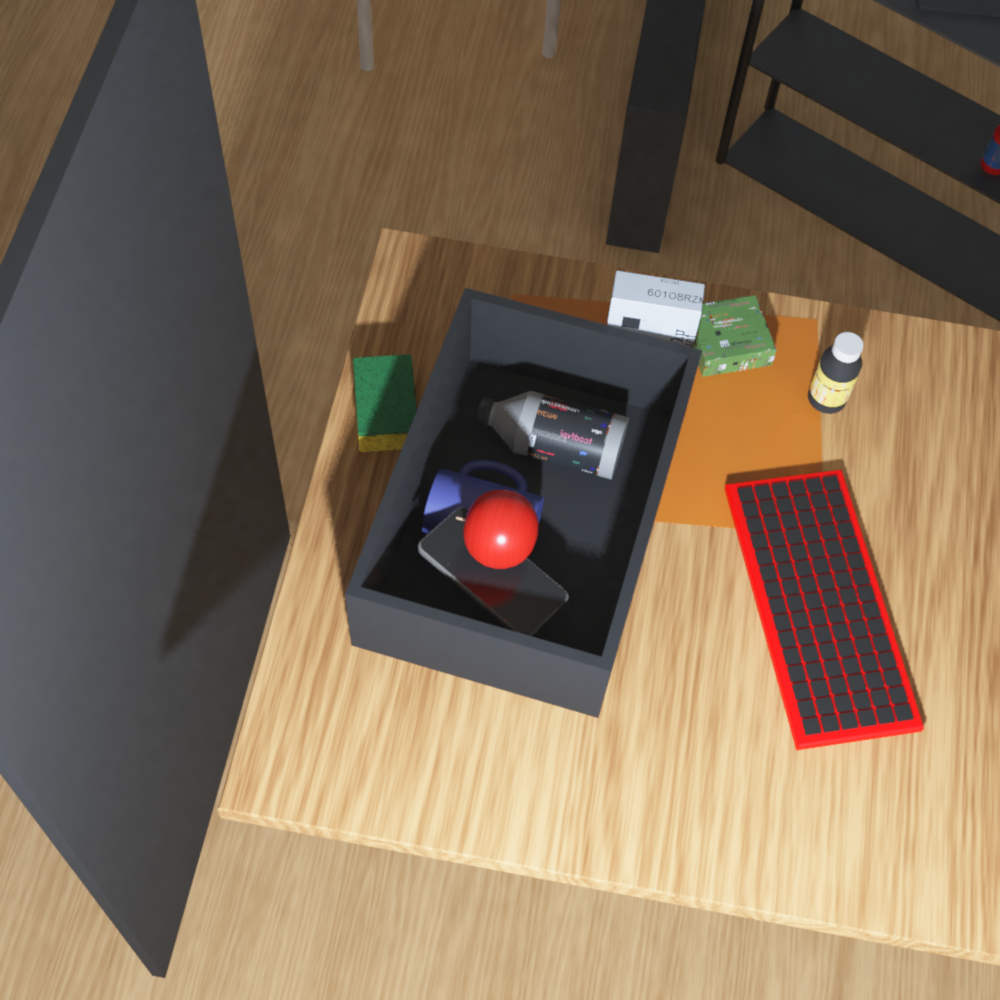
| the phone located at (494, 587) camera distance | 5ft |
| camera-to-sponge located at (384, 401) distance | 5ft |
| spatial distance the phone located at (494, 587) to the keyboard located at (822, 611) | 1ft |
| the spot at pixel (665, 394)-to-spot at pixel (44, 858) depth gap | 2ft |
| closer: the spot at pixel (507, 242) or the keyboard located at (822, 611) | the keyboard located at (822, 611) |
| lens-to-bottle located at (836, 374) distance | 5ft |
